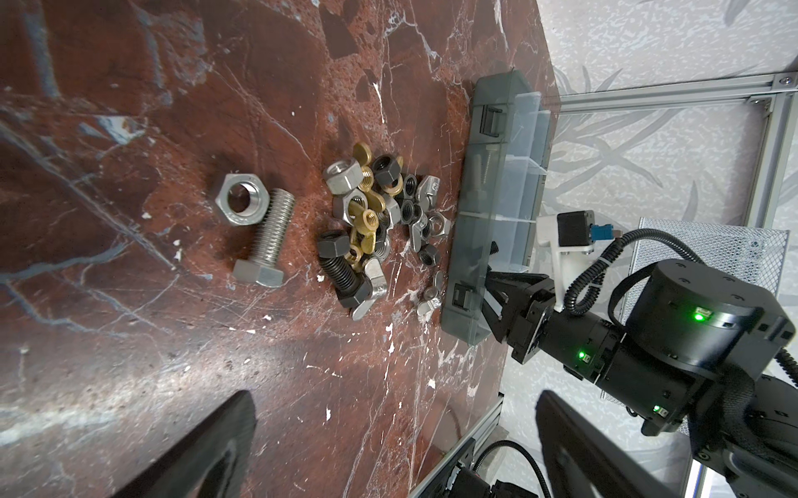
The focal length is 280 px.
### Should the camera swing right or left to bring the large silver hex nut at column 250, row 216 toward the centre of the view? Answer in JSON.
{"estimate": "left"}

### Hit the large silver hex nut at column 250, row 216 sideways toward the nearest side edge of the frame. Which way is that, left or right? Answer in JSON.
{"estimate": "left"}

